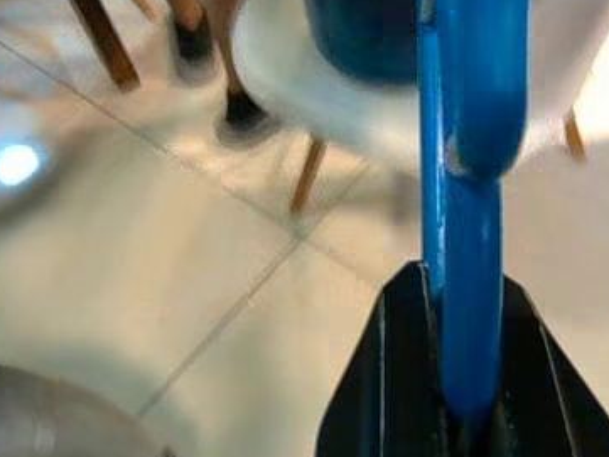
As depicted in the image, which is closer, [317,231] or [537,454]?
[537,454]

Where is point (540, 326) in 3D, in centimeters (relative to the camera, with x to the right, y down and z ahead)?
(2.9, 1.2, 8.2)

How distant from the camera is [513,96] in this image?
0.190 ft

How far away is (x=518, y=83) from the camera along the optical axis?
0.058 m

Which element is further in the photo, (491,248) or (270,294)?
(270,294)

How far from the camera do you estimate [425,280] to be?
0.294 ft

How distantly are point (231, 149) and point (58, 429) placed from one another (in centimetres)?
78.1

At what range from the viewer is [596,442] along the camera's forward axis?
0.070 m

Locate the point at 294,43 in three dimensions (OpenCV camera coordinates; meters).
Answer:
(-0.013, -0.233, 0.852)

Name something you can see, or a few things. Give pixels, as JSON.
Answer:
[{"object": "hanger", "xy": [459, 103]}]

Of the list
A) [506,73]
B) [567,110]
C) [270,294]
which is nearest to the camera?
[506,73]

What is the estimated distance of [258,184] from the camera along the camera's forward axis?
1.207m

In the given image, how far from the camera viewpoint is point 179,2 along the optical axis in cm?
123.9

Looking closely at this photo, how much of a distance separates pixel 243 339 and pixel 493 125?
102.5 centimetres

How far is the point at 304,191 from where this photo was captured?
115.5 cm

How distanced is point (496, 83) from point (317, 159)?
41.09 inches

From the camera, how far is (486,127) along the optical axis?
59 millimetres

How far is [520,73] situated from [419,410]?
3.6cm
